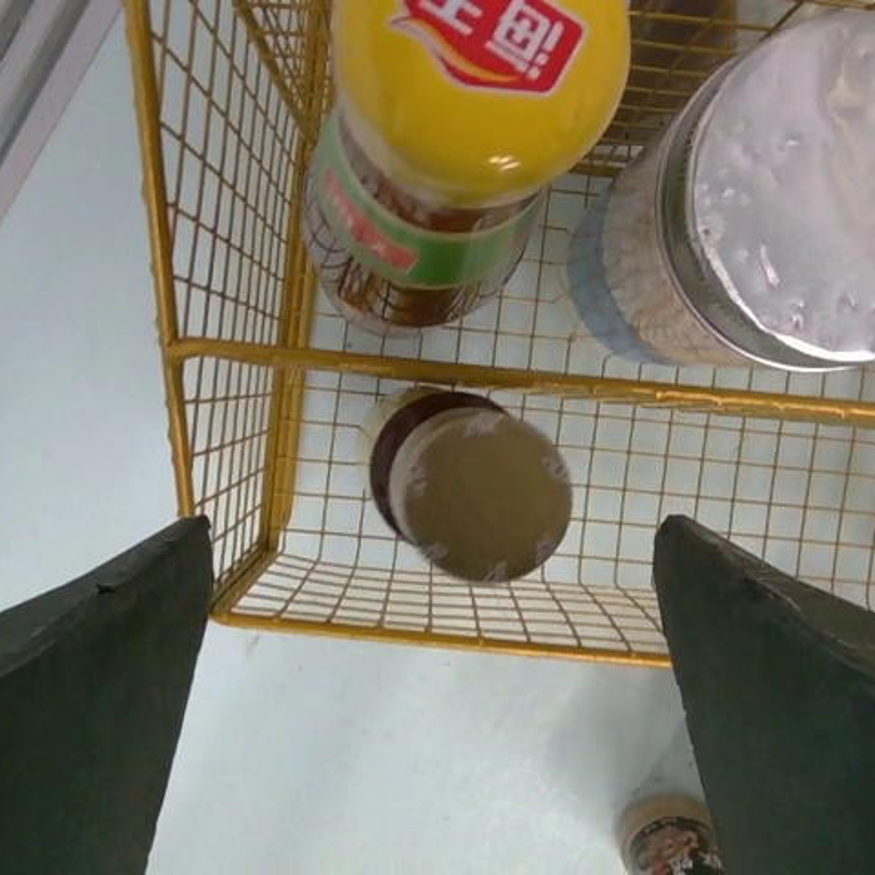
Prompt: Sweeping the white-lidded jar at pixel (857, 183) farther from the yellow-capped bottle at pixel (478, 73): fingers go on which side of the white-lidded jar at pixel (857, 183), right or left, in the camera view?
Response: Left.

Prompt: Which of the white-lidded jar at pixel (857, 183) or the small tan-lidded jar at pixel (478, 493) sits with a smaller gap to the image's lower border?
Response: The small tan-lidded jar.

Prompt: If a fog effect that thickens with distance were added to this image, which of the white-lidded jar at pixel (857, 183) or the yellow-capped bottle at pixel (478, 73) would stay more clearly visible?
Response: The yellow-capped bottle.

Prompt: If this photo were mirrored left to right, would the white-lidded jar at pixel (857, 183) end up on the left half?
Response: Yes.

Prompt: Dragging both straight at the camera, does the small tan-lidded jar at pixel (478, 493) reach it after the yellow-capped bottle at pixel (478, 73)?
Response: Yes.

